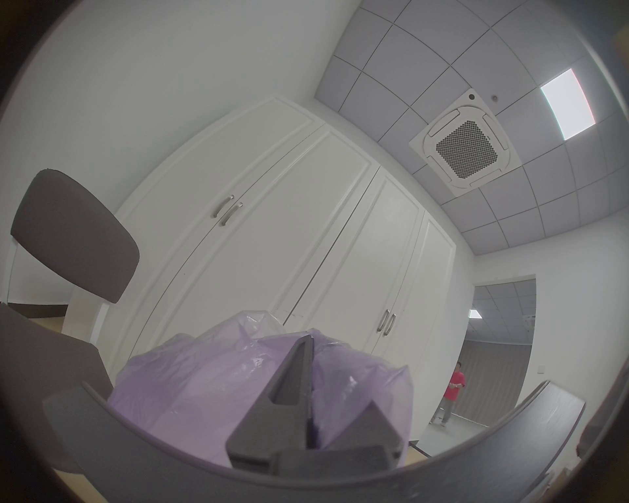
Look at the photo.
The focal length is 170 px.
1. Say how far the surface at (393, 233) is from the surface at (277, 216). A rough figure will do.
56 centimetres
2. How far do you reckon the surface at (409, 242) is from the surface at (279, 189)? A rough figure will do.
69 centimetres
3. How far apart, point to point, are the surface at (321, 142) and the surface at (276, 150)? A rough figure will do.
24 centimetres
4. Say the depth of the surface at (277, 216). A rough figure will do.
62 centimetres
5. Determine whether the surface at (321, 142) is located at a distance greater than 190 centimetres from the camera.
Nope
